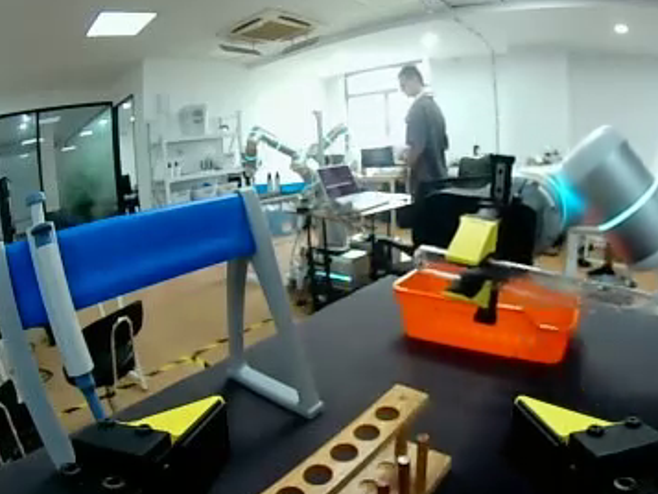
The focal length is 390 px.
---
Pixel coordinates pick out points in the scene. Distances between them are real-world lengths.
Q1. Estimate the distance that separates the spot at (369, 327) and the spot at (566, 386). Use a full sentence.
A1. In the real scene, the spot at (369, 327) and the spot at (566, 386) are separated by 35.4 centimeters, point to point.

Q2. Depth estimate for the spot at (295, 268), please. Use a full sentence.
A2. The camera sees the spot at (295, 268) at a depth of 331.6 centimeters.

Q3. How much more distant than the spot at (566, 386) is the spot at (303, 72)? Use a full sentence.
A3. The front-to-back separation from the spot at (566, 386) back to the spot at (303, 72) is 551.7 centimeters.

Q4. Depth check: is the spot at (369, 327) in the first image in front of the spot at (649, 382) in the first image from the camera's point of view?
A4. No

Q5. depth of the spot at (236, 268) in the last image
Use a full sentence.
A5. The estimated depth of the spot at (236, 268) in the last image from the camera is 47.2 centimeters.

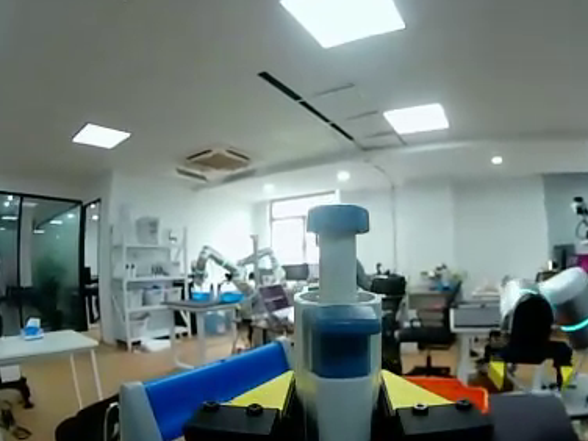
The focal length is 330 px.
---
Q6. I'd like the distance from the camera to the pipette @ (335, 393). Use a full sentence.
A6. Seen from the camera, the pipette @ (335, 393) lies at a depth of 7.5 centimeters.

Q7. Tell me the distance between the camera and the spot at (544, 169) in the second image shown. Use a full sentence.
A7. The range from the camera to the spot at (544, 169) in the second image shown is 406.7 centimeters.

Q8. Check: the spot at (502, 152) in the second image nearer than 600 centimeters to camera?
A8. Yes

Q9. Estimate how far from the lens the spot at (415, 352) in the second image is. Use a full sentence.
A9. The spot at (415, 352) in the second image has a depth from the camera of 349.5 centimeters.

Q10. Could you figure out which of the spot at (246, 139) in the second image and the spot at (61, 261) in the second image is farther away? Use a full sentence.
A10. As for the spot at (246, 139) in the second image and the spot at (61, 261) in the second image, the farther away is the spot at (61, 261) in the second image.

